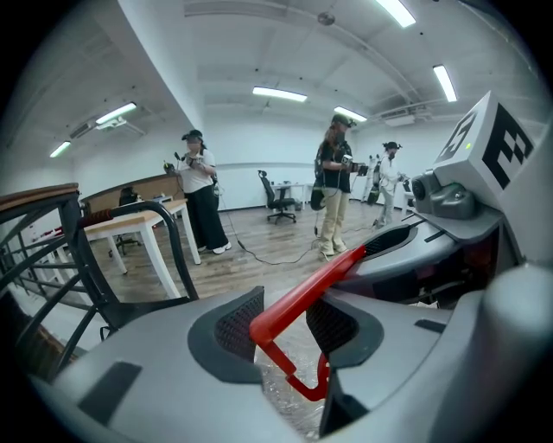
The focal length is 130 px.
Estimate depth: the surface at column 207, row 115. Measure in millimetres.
2953mm
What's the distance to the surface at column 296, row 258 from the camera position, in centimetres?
148.2cm
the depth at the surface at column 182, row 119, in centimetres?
167.0cm
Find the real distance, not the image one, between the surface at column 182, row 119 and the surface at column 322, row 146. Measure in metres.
2.471m
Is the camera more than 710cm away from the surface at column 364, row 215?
No
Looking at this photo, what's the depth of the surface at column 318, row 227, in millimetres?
2422mm
